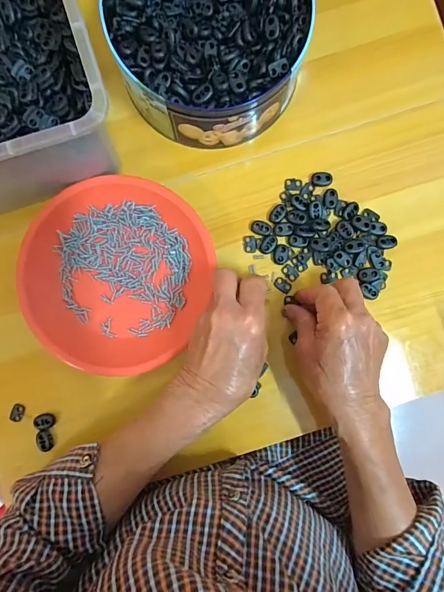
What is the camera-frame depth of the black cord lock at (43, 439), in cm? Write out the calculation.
Opposite edges: (45, 429), (45, 452)
Actual span across the line of sight ≈ 2.4 cm
Span in the image = 452 - 429 = 23 px
Focal length ≈ 360 px
Depth = focal length * actual span / span in the image = 360 * 2.4 / 23 = 37.6 cm
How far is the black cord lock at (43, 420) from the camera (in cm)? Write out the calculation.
Opposite edges: (33, 421), (56, 421)
Actual span across the line of sight ≈ 2.5 cm
Span in the image = 56 - 33 = 23 px
Depth = focal length * actual span / span in the image = 360 * 2.5 / 23 = 39.1 cm
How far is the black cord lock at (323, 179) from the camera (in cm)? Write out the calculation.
Opposite edges: (310, 179), (332, 179)
Actual span across the line of sight ≈ 2.4 cm
Span in the image = 332 - 310 = 22 px
Depth = focal length * actual span / span in the image = 360 * 2.4 / 22 = 39.3 cm
